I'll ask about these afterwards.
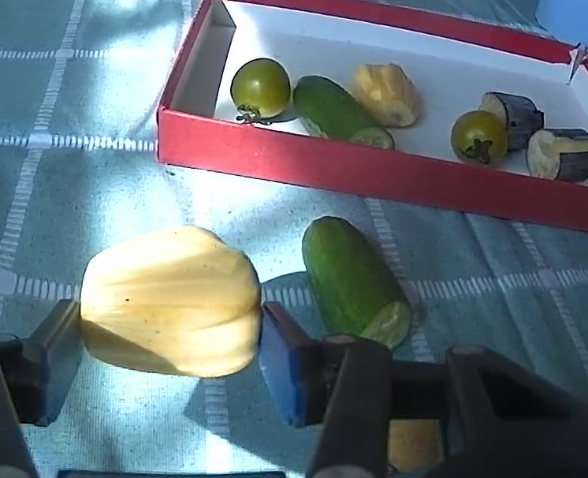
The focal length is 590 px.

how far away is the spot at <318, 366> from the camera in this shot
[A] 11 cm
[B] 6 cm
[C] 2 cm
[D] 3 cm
[A] 11 cm

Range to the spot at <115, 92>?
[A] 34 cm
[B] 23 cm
[A] 34 cm

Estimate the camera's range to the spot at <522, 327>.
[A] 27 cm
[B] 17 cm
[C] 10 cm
[A] 27 cm

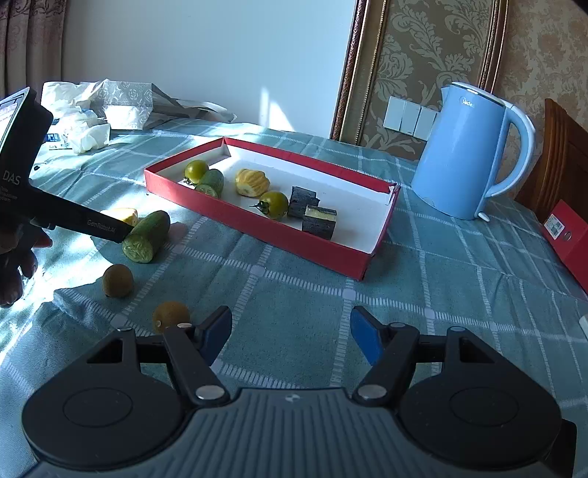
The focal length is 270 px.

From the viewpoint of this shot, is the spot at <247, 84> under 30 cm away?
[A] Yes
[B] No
[B] No

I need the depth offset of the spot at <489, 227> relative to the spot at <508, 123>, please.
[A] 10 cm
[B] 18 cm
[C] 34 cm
[A] 10 cm

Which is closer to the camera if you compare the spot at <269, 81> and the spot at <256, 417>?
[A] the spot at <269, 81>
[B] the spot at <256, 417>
[B] the spot at <256, 417>

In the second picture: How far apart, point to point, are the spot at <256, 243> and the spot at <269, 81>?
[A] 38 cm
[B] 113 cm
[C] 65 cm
[C] 65 cm

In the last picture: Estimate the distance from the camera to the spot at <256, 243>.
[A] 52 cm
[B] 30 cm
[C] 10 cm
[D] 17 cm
[B] 30 cm

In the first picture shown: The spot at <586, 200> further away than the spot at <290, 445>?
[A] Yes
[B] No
[A] Yes

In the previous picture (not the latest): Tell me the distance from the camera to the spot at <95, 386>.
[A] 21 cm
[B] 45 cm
[A] 21 cm

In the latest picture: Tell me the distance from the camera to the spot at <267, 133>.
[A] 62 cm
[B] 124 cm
[A] 62 cm

